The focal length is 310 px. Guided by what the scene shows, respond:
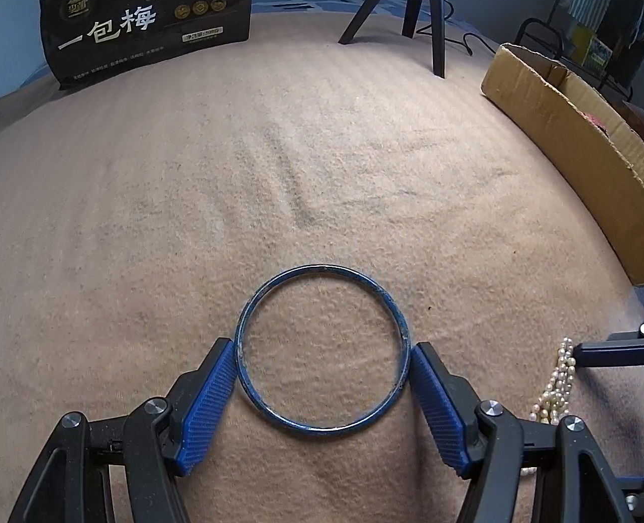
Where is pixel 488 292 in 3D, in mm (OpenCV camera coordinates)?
(84, 15, 139)

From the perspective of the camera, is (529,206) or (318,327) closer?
(318,327)

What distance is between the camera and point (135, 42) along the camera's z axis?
0.721 feet

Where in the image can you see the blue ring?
(393, 311)

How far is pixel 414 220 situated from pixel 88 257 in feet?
0.57

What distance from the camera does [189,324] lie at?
11.9cm

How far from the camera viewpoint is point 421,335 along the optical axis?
0.412ft

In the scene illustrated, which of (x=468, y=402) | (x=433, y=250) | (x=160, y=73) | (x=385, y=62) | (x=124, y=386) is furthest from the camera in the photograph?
(x=385, y=62)

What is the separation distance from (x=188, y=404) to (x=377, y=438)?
0.07 m

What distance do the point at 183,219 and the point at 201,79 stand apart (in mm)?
165

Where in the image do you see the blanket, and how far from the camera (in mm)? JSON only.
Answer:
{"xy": [168, 249], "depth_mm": 136}

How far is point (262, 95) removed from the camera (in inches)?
8.34

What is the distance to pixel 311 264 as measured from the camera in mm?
139

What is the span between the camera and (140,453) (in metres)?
0.05

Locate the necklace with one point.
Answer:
[558,386]

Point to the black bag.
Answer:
[143, 18]

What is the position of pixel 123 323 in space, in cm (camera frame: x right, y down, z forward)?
(-8.8, 2.7, 11.4)

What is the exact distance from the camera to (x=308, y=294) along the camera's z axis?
0.13 m

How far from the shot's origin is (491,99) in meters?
0.26

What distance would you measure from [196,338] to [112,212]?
0.09 metres

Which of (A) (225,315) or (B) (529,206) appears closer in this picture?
(A) (225,315)
